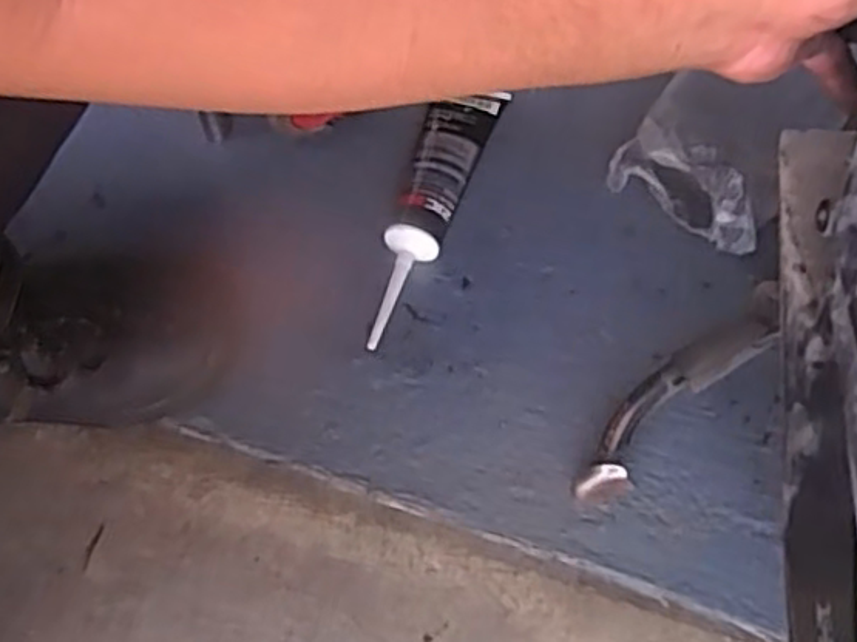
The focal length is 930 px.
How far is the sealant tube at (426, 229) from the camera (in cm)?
67.1
